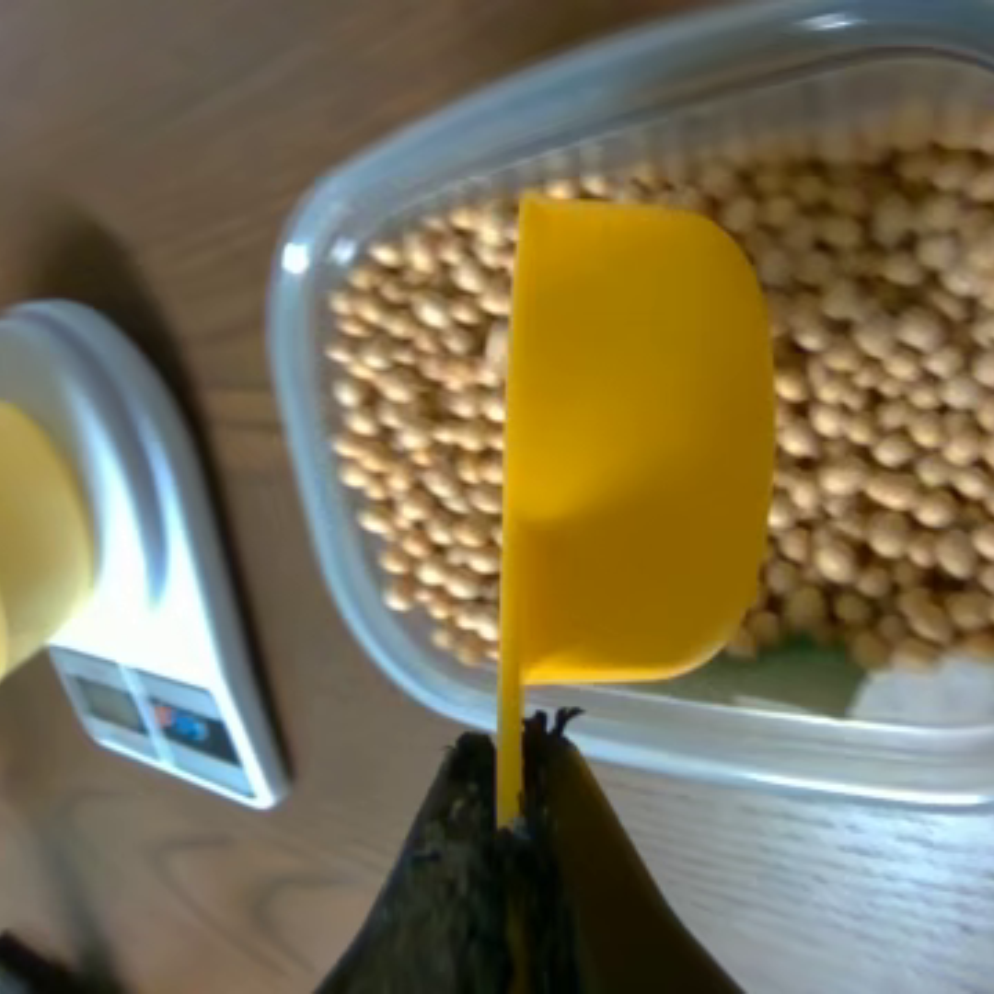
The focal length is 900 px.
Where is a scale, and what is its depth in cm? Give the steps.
Position in the image: (150, 658)
Edge pixels: (32, 301), (207, 787)
Size in pixels = √((207 - 32)² + (787 - 301)²) = 517 px
Physical size ≈ 22.2 cm
Depth = focal length × physical size / size in pixels = 900 × 22.2 / 517 = 38.6 cm
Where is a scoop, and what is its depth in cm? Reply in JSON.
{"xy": [641, 354], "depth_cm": 9.8}
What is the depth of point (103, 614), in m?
0.377
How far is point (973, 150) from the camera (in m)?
0.139
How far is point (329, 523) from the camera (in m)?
0.198
